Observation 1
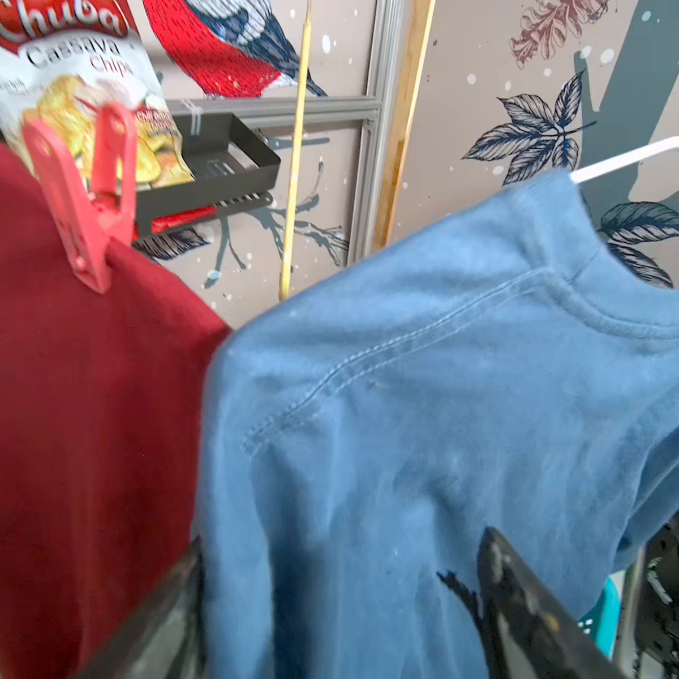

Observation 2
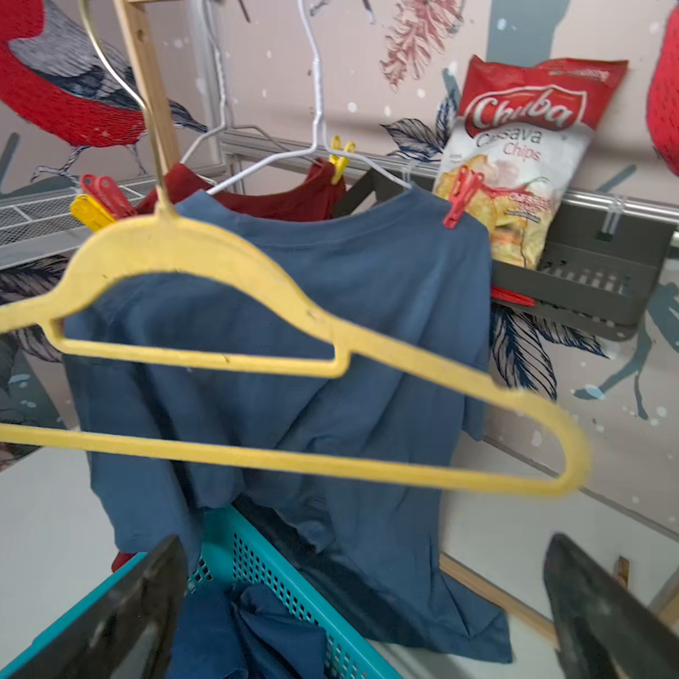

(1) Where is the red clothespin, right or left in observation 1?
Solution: left
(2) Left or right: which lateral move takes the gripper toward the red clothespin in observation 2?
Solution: right
